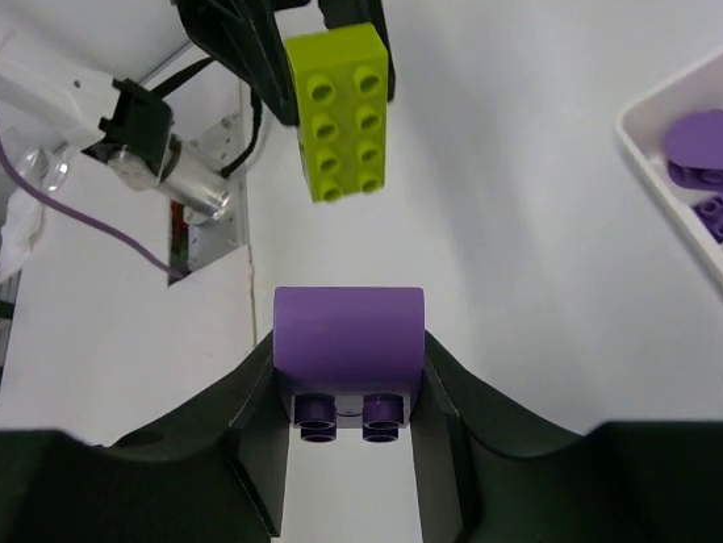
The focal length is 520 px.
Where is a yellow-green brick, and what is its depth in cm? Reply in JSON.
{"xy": [339, 66], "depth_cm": 16.4}
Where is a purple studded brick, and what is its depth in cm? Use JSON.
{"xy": [710, 141], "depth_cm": 31.1}
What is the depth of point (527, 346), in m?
0.36
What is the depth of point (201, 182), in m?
0.58
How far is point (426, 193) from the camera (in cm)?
45.8
